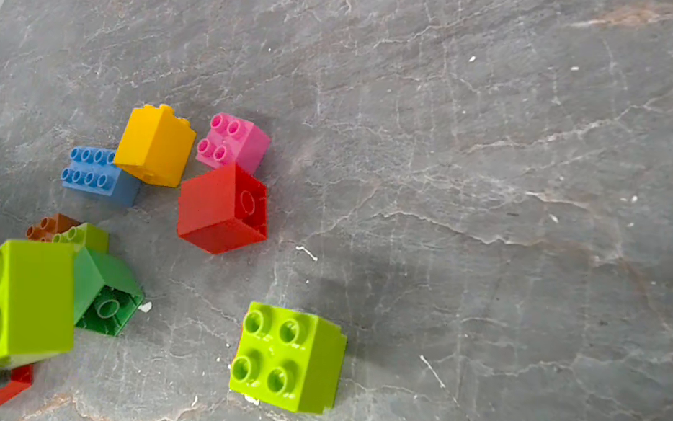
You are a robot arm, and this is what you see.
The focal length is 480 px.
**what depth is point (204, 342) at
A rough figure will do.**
around 26cm

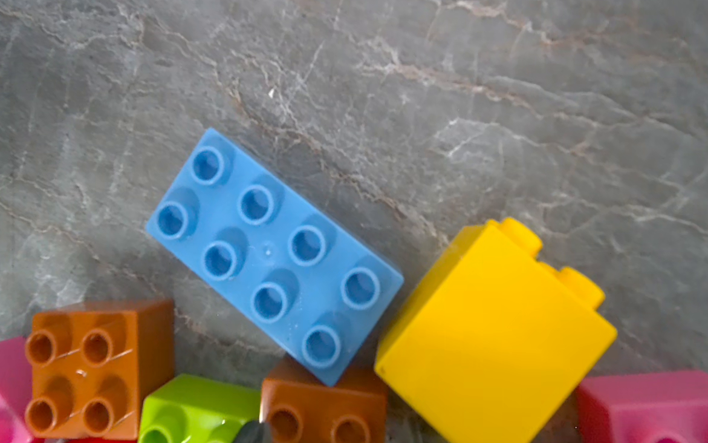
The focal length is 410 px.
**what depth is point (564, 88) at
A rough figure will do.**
around 12cm

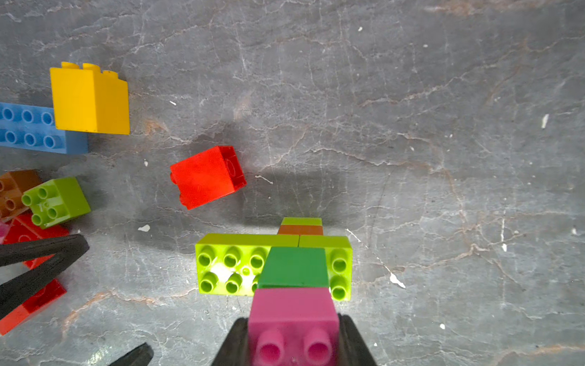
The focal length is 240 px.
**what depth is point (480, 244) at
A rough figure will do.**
around 19cm

